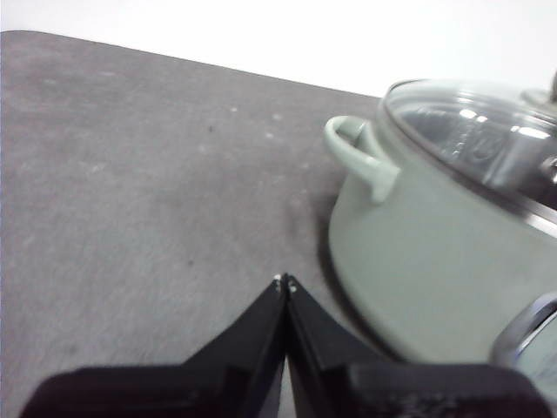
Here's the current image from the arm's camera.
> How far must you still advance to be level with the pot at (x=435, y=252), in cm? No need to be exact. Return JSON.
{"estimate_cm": 8}
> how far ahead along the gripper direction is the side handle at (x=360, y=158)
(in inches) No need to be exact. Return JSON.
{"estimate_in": 5}
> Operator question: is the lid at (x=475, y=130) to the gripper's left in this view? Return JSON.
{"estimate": false}
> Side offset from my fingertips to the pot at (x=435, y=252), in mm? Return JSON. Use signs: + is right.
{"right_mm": 83}
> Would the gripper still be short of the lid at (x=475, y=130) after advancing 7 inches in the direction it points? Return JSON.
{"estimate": true}
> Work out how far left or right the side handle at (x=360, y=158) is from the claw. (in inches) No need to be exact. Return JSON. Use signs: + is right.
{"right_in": 2}
